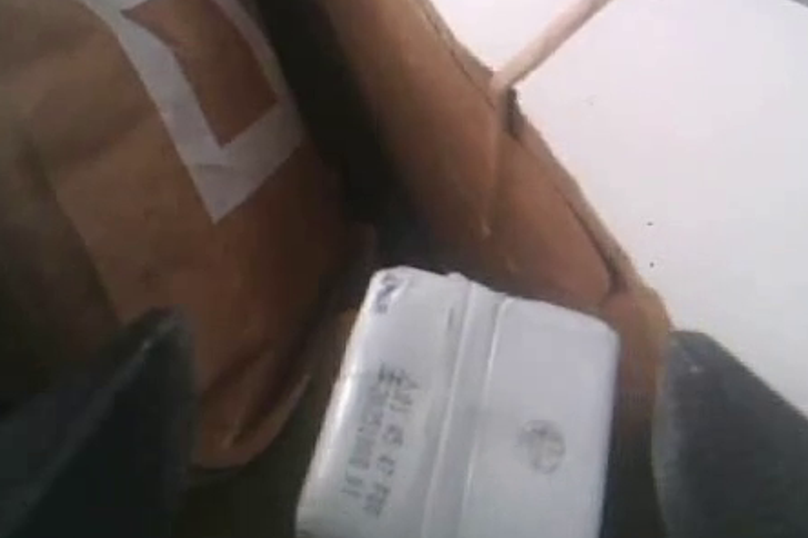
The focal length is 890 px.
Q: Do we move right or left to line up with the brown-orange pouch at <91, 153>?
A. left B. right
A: A
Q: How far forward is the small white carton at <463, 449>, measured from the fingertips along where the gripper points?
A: 1.2 centimetres
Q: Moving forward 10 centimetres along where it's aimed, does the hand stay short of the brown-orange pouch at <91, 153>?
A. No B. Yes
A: A
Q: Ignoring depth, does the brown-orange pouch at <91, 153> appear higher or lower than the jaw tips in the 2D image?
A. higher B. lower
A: A
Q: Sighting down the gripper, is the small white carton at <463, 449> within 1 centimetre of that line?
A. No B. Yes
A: A
